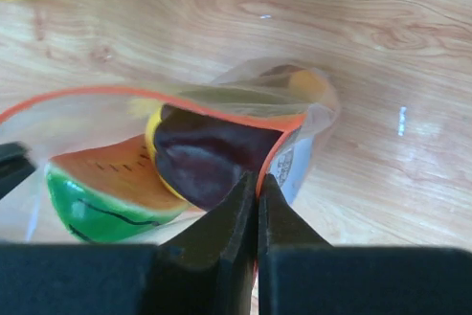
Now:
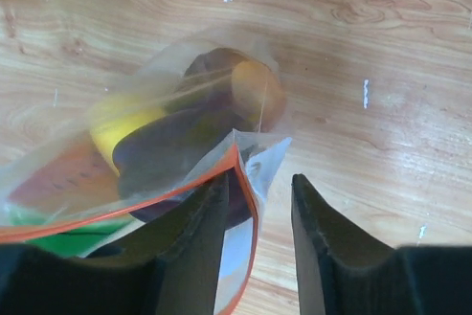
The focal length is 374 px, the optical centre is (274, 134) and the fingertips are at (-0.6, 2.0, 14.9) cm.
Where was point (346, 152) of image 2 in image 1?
[376, 179]
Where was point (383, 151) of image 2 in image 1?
[416, 181]
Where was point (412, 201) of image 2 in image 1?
[443, 235]
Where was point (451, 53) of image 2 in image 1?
out of view
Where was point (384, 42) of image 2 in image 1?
[424, 70]
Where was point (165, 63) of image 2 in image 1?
[196, 75]
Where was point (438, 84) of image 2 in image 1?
out of view
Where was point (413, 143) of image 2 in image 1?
[448, 174]
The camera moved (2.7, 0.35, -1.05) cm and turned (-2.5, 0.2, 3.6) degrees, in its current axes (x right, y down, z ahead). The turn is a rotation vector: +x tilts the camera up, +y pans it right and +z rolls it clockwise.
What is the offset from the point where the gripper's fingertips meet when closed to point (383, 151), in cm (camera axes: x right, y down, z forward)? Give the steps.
Match in image 1: (416, 181)
Lens distortion: small
Corrected for the turn = (416, 181) rotated by (2.5, -0.2, -3.6) degrees = (416, 156)
Parallax in x = 416 - 383 = 33 px
Pixels from centre = 416 - 274 = 142 px
Depth = (focal length · move right - pixels from centre · move ahead) / parallax = (374 · 2.7 - 142 · (-1.05)) / 33 = (1009.8 - (-149.1)) / 33 = 1158.9 / 33 = 35.1 cm
Right of the camera = (x - centre x) · depth / focal length = (383 - 274) · 35.1 / 374 = 10.2 cm
Down from the camera = (y - centre y) · depth / focal length = (151 - 134) · 35.1 / 374 = 1.6 cm
From the fingertips = (right, down, depth) - fingertips = (10.2, 1.6, 35.1) - (-0.6, 2.0, 14.9) = (10.8, -0.4, 20.2) cm
Between the fingers? no
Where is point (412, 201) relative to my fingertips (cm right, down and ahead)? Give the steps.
Match in image 1: (443, 235)
Lens distortion: small
Corrected for the turn = (443, 235) rotated by (2.5, -0.2, -3.6) degrees = (445, 207)
Parallax in x = 445 - 412 = 33 px
Pixels from centre = 445 - 274 = 171 px
Depth = (focal length · move right - pixels from centre · move ahead) / parallax = (374 · 2.7 - 171 · (-1.05)) / 33 = (1009.8 - (-179.55)) / 33 = 1189.35 / 33 = 36.0 cm
Right of the camera = (x - centre x) · depth / focal length = (412 - 274) · 36.0 / 374 = 13.3 cm
Down from the camera = (y - centre y) · depth / focal length = (201 - 134) · 36.0 / 374 = 6.4 cm
From the fingertips = (right, down, depth) - fingertips = (13.3, 6.4, 36.0) - (-0.6, 2.0, 14.9) = (13.9, 4.4, 21.1) cm
Between the fingers? no
